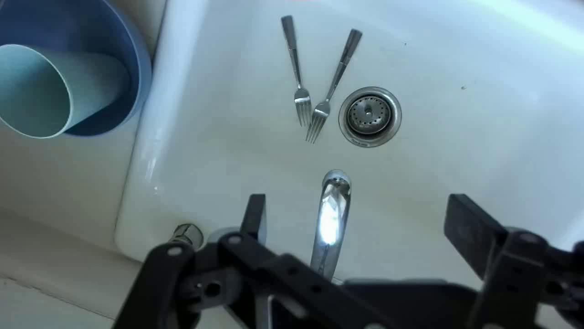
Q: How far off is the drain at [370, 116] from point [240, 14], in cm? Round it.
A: 29 cm
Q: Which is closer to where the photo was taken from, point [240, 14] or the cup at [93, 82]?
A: the cup at [93, 82]
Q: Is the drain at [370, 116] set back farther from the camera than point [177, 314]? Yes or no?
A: yes
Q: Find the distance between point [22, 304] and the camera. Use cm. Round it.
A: 46 cm
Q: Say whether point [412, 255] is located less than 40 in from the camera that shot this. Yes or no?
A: yes
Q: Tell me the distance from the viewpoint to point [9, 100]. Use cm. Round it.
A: 35 cm
